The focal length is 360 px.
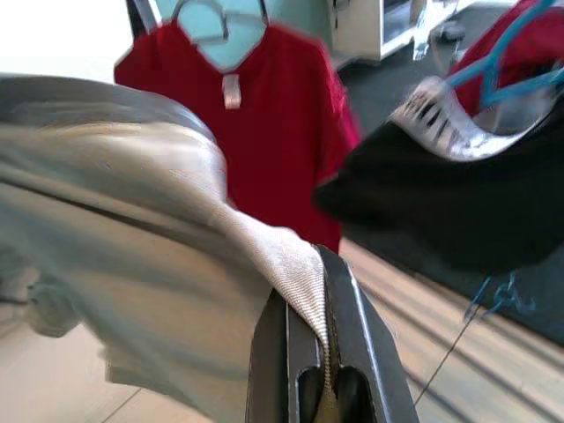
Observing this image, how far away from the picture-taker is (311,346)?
67 millimetres

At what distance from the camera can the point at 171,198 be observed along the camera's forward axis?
0.11 m

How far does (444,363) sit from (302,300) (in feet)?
3.21

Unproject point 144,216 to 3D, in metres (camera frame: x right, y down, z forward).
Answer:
(-0.045, 0.003, 0.115)

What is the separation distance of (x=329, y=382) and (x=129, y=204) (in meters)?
0.09

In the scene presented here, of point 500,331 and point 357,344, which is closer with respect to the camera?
point 357,344

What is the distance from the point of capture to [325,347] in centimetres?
6.9

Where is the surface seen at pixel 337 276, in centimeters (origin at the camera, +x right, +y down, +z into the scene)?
(1.2, 1.6, 8.2)

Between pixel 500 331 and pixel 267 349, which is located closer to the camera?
pixel 267 349

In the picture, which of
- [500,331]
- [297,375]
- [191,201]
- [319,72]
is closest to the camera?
[297,375]

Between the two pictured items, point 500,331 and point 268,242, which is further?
point 500,331

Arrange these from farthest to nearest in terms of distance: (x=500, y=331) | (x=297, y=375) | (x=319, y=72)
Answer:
1. (x=500, y=331)
2. (x=319, y=72)
3. (x=297, y=375)

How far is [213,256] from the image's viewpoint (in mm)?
111

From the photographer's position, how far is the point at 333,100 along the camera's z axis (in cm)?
49.3

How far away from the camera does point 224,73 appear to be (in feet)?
1.67

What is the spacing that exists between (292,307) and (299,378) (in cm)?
1.5

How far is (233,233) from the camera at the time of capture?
0.09m

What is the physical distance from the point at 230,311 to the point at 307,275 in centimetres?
4.2

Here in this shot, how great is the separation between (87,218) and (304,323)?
3.95 inches

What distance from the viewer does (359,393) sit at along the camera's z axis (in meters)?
0.06

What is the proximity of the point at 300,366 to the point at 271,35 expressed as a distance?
48.1cm

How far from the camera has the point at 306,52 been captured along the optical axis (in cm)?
47.8

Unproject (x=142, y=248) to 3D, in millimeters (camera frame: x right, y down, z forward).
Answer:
(-47, 14, 118)
